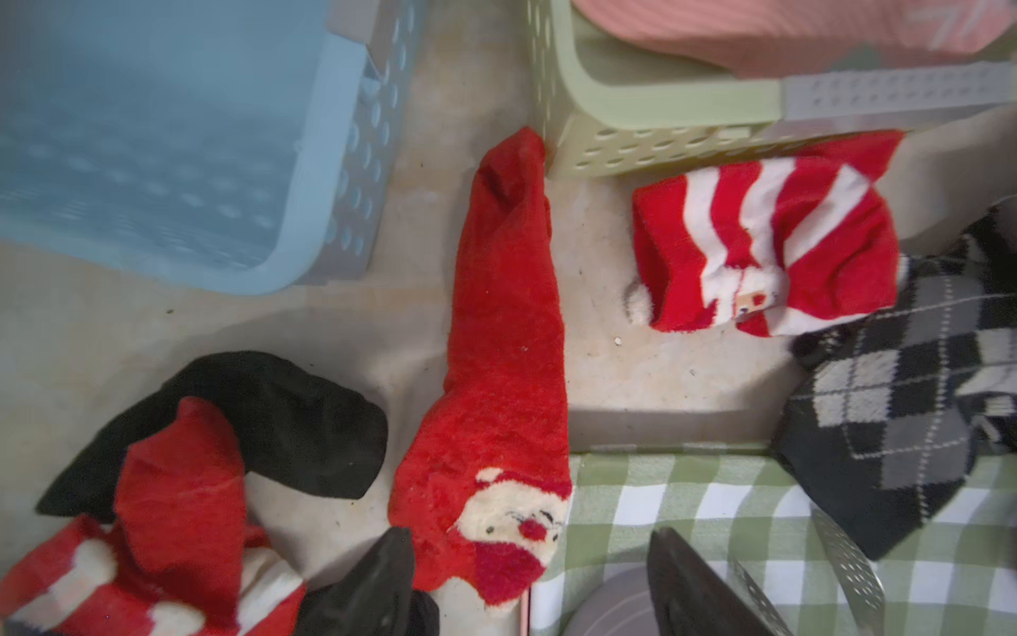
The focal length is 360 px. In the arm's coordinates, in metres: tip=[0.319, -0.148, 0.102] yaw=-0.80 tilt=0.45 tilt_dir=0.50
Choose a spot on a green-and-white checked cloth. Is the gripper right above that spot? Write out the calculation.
Green-and-white checked cloth: pixel (716, 506)
Spot straight below the gripper: (504, 459)
Gap right in the picture: about 0.112 m
Gap up in the picture: about -0.035 m
Picture right, in the arm's axes = (cos(yaw), sin(yaw)) = (cos(-0.80), sin(-0.80)) = (0.697, -0.717)
Picture up, in the arm's axes = (-sin(yaw), cos(yaw)) = (0.717, 0.697)
Move = gap right * picture right + gap up * picture up = 0.112 * (0.697, -0.717) + (-0.035) * (0.717, 0.697) = (0.053, -0.105) m
Goal = tip + move = (0.319, -0.148) + (0.053, -0.105) = (0.372, -0.253) m
Length of the move = sqrt(0.053^2 + (-0.105)^2) = 0.118 m
Lined up (within 0.02 m)? 0.118 >= 0.02, so no
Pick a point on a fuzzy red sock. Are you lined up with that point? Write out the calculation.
Fuzzy red sock: pixel (506, 341)
Spot straight below the gripper: (504, 459)
Gap right in the picture: about 0.001 m
Gap up in the picture: about 0.047 m
Picture right, in the arm's axes = (cos(yaw), sin(yaw)) = (cos(-0.80), sin(-0.80)) = (0.697, -0.717)
Picture up, in the arm's axes = (-sin(yaw), cos(yaw)) = (0.717, 0.697)
Move = gap right * picture right + gap up * picture up = 0.001 * (0.697, -0.717) + 0.047 * (0.717, 0.697) = (0.034, 0.032) m
Goal = tip + move = (0.319, -0.148) + (0.034, 0.032) = (0.353, -0.116) m
Length of the move = sqrt(0.034^2 + 0.032^2) = 0.047 m
Lined up (within 0.02 m)? 0.047 >= 0.02, so no
